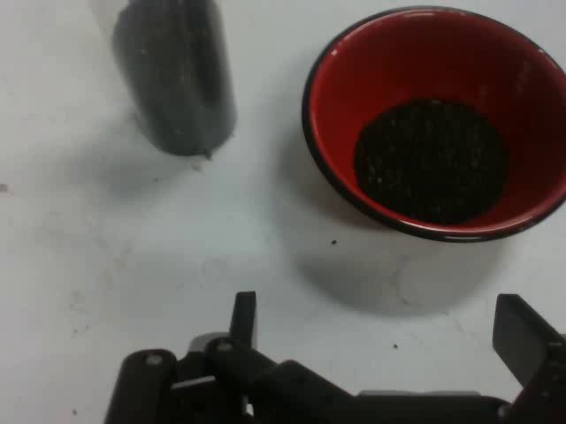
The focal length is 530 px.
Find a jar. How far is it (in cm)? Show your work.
Pixel: (178, 74)
Endpoints: (128, 85), (229, 68)
Apparent size = sqrt((229 - 128)^2 + (85 - 68)^2) = 102 px
Physical size: about 5.8 cm
Distance = focal length * physical size / apparent size = 530 * 5.8 / 102 = 30.1 cm
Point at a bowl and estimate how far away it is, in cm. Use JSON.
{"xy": [439, 119], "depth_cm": 34.8}
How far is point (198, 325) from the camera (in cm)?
30.8
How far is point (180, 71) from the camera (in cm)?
28.2
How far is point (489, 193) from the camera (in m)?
0.325
